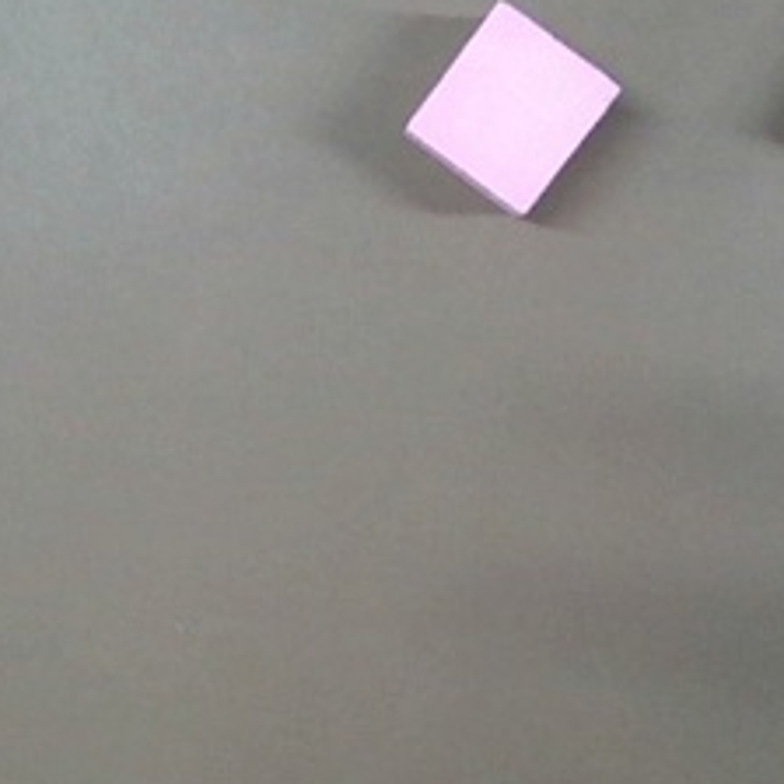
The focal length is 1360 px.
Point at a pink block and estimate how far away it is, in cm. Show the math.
Location: (523, 96)
Edges: (464, 173), (560, 44)
Size in the image = √((560 − 464)² + (173 − 44)²) = 161 px
Actual size ≈ 6.3 cm
Distance from the camera = focal length × actual size ÷ size in the image = 1360 × 6.3 ÷ 161 = 53.2 cm
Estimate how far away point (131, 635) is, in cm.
63.3
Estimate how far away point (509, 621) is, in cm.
63.4
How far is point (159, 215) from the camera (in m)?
0.60
